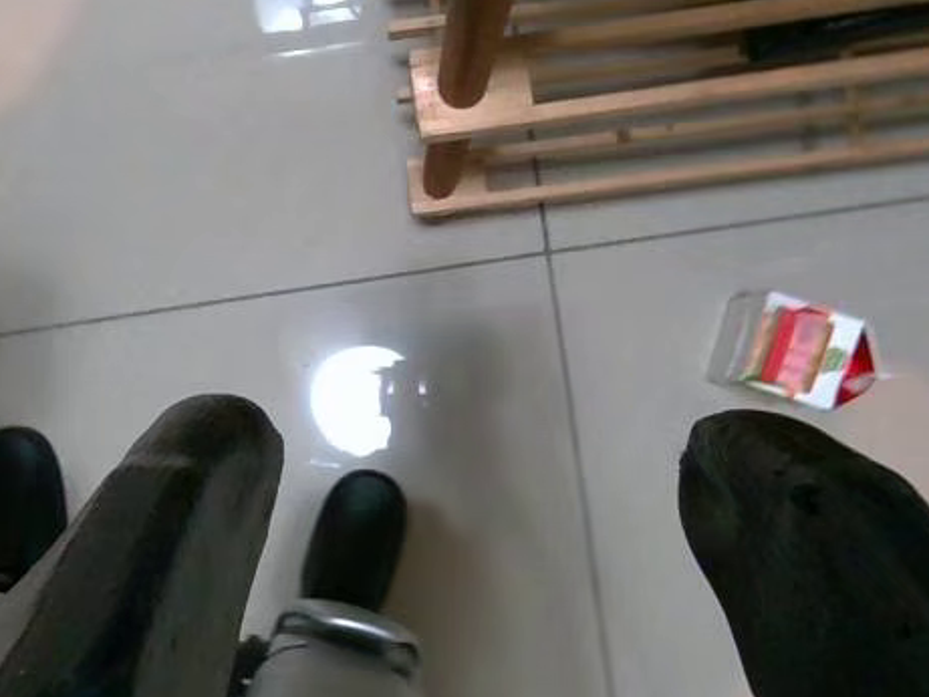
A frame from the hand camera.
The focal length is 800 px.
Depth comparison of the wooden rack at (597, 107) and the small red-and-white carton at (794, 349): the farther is the small red-and-white carton.
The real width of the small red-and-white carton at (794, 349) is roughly 7.2cm.
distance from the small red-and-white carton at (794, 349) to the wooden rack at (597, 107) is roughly 29.0cm
